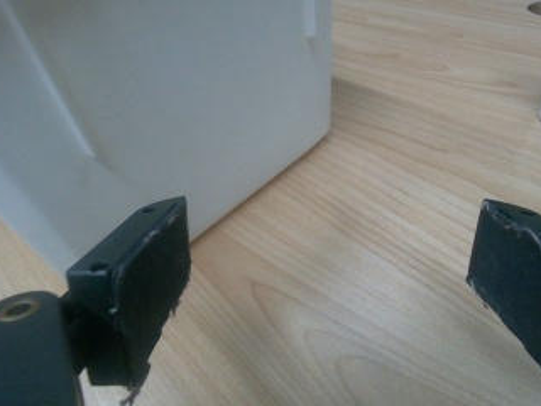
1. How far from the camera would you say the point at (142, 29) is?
4.3 in
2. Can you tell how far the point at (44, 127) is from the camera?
4.0 in
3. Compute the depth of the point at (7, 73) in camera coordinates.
3.6 in
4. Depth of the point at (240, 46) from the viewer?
5.5 in
